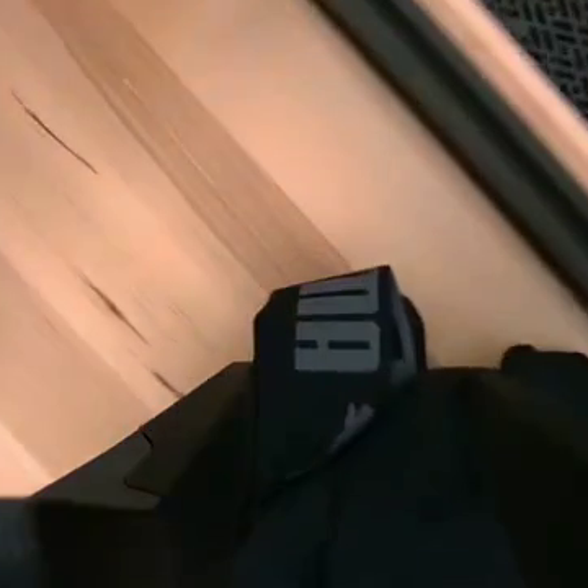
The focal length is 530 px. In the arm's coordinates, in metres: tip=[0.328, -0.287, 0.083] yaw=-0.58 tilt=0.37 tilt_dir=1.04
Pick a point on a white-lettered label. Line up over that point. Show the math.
White-lettered label: pixel (337, 347)
Where the gripper would land: (355, 365)
Error right in the picture ≈ -0.006 m
Error up in the picture ≈ 0.005 m
Picture right, in the arm's axes = (cos(yaw), sin(yaw)) = (cos(-0.58), sin(-0.58)) = (0.836, -0.548)
Picture up, in the arm's axes = (-sin(yaw), cos(yaw)) = (0.548, 0.836)
Move = error right × picture right + error up × picture up = -0.006 × (0.836, -0.548) + 0.005 × (0.548, 0.836) = (-0.002, 0.007) m
Goal = tip + move = (0.328, -0.287) + (-0.002, 0.007) = (0.326, -0.280) m
Length of the move = √((-0.002)² + 0.007²) = 0.007 m
Already lined up (within 0.02 m)? 0.007 < 0.02, so yes
